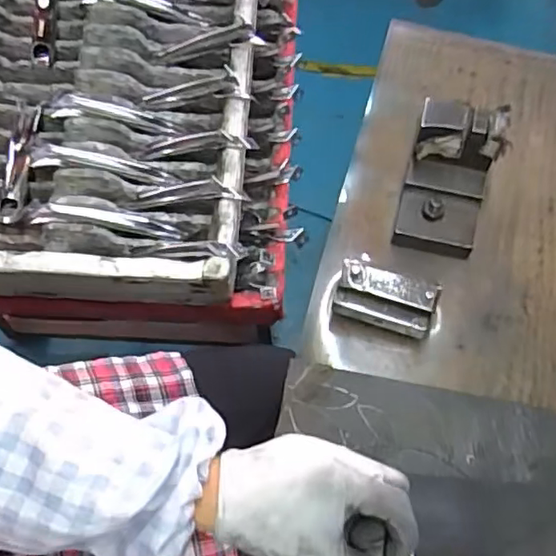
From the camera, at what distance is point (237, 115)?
0.69 m

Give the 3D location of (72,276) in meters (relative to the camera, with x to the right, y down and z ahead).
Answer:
(-0.211, -0.001, 0.614)

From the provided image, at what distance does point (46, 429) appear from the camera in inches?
12.83

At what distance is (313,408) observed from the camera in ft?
1.42

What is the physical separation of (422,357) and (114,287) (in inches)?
13.47

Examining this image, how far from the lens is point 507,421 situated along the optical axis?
423mm

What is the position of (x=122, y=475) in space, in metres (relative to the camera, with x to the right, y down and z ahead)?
(-0.088, 0.111, 0.329)

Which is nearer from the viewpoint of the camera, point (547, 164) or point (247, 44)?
point (547, 164)

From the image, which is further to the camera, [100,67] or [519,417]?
[100,67]

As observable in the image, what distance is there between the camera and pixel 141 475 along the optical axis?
0.33 metres

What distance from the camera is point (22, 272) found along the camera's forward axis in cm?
61.2

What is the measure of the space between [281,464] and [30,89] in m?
0.60

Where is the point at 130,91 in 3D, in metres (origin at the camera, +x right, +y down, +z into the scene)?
(-0.175, -0.219, 0.722)

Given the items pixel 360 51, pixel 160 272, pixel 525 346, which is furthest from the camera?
pixel 360 51

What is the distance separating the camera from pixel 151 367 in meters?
0.55

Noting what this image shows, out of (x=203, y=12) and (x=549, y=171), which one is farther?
(x=203, y=12)

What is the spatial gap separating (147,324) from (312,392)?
0.41 meters

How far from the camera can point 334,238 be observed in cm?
48.5

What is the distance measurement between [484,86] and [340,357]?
0.29 meters

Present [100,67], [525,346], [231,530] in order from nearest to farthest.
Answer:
[231,530] → [525,346] → [100,67]

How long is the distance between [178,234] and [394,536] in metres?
0.42

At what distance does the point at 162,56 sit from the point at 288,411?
513 mm

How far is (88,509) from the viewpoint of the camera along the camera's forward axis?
317 millimetres
